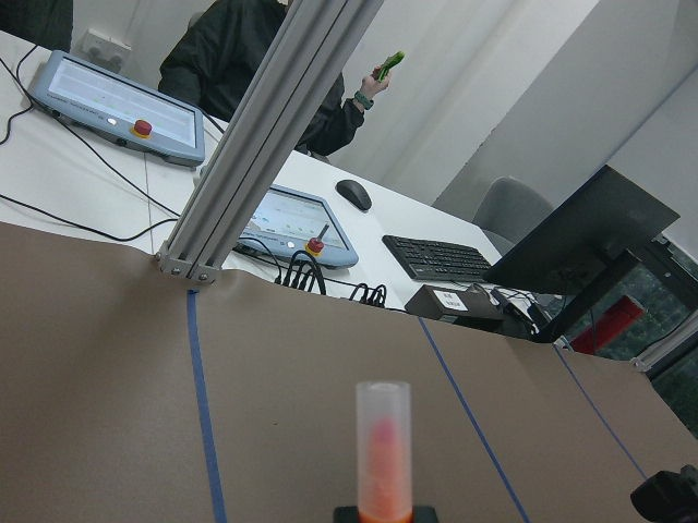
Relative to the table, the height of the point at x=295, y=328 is zero millimetres.
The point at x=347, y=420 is zero millimetres above the table.
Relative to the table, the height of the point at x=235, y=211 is one hundred eleven millimetres.
